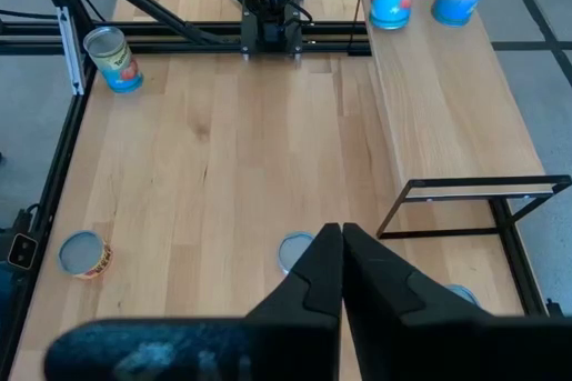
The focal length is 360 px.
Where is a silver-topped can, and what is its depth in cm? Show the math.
Location: (106, 42)
Endpoints: (99, 68), (129, 50)
Size in pixels = √((129 − 99)² + (68 − 50)²) = 35 px
True size ≈ 6.3 cm
Distance = focal length × true size ÷ size in pixels = 360 × 6.3 ÷ 35 = 64.8 cm
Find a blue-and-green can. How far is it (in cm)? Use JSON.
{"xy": [453, 3], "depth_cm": 56.7}
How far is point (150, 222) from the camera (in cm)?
57.0
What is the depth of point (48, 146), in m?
1.54
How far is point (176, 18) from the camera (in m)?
0.69
